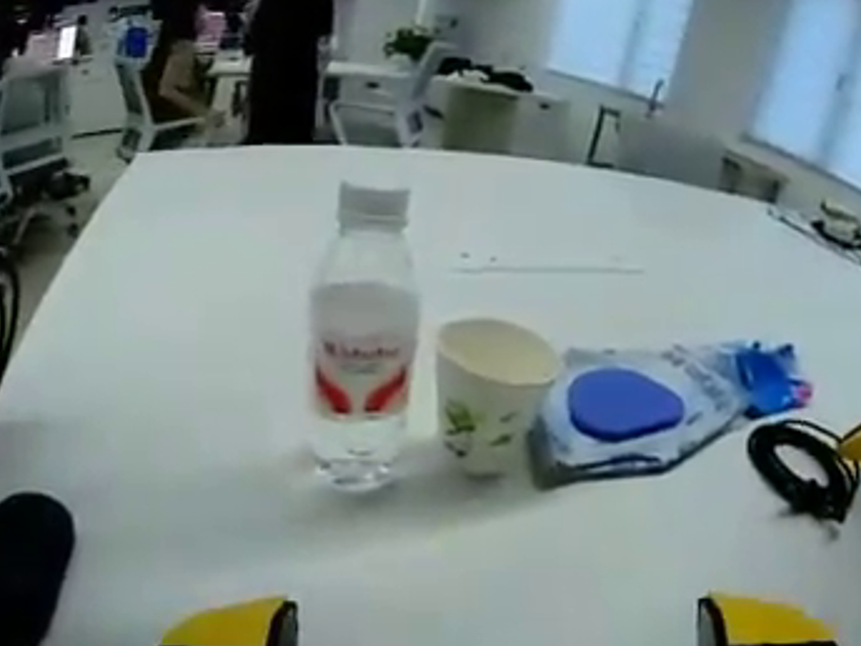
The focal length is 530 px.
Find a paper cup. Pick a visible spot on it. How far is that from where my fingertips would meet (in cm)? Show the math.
Where the fingertips would meet: pixel (488, 578), depth ≈ 12.4 cm
Paper cup: pixel (496, 366), depth ≈ 30.9 cm
Forward = object depth - fingertip depth = 30.9 - 12.4 = 18.5 cm
Right of the fingertips ≈ 0.1 cm
Down from the fingertips ≈ -5.5 cm
Total distance = √(forward² + right² + down²) = √(18.5² + 0.1² + (-5.5)²) = 19.3 cm
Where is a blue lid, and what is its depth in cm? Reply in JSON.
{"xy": [614, 404], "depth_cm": 40.0}
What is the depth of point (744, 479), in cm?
37.1
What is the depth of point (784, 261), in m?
0.974
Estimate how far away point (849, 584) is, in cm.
29.4
